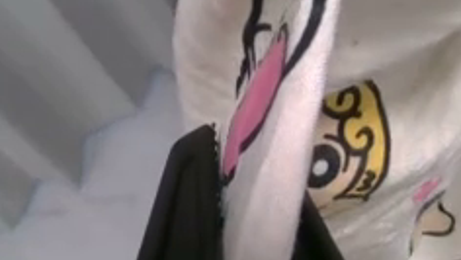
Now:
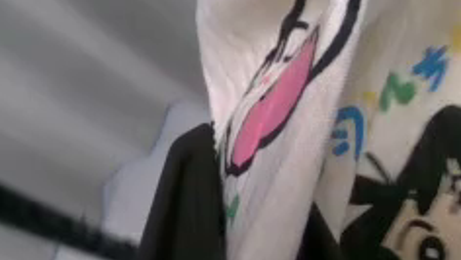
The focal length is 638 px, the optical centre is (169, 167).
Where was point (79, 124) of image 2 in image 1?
out of view
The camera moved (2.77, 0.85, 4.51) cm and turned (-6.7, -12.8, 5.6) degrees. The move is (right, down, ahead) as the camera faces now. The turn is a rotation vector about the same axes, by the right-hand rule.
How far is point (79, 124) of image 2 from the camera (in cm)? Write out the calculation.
In image 1: out of view, so can't triangulate
Depth ≈ 144.6 cm
